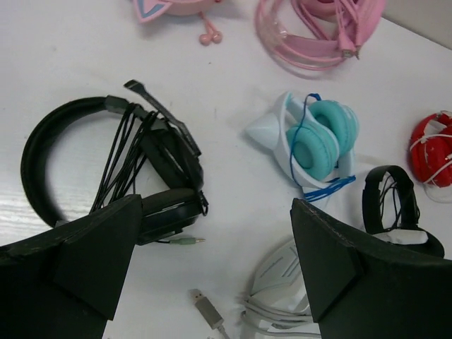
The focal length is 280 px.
**left shift needed to align gripper with the small black on-ear headphones at (167,144)? Return a boolean.**
True

**Along the gripper's axis, how far is the small black on-ear headphones at (167,144) ahead of the jaws in centimeters?**
12.8 cm.

